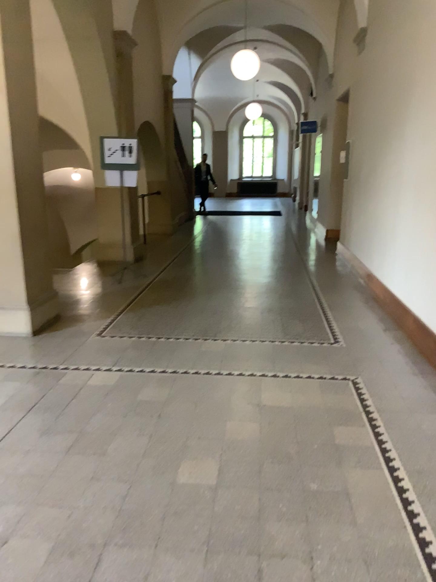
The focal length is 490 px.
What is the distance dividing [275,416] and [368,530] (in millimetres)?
993

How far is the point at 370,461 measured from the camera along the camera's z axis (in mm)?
2463

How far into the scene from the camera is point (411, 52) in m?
4.18

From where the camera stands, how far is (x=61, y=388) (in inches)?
129

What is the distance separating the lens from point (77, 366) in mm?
3684

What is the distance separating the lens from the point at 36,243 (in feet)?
14.7

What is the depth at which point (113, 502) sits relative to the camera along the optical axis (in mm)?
2146

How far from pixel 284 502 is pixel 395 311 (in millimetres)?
2750

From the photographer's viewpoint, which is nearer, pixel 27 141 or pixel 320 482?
pixel 320 482

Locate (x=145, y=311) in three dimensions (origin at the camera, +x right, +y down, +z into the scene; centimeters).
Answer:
(-74, 28, 499)

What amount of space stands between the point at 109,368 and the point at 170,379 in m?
0.52

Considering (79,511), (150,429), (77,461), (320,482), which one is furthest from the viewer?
(150,429)

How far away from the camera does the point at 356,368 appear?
366 centimetres

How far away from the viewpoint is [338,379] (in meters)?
3.46

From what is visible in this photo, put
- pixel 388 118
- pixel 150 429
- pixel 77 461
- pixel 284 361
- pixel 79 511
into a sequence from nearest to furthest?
pixel 79 511 → pixel 77 461 → pixel 150 429 → pixel 284 361 → pixel 388 118

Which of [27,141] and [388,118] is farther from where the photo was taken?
[388,118]

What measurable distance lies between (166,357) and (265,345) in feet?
2.83

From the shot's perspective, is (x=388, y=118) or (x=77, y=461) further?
(x=388, y=118)

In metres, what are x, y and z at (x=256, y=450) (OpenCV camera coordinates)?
(0.21, 0.87, 2.56)

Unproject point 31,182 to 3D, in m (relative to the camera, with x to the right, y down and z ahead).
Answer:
(-1.65, -0.91, 4.31)

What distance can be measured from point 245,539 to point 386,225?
3.64m

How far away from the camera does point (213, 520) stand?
204 cm

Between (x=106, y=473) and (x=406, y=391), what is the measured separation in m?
2.00
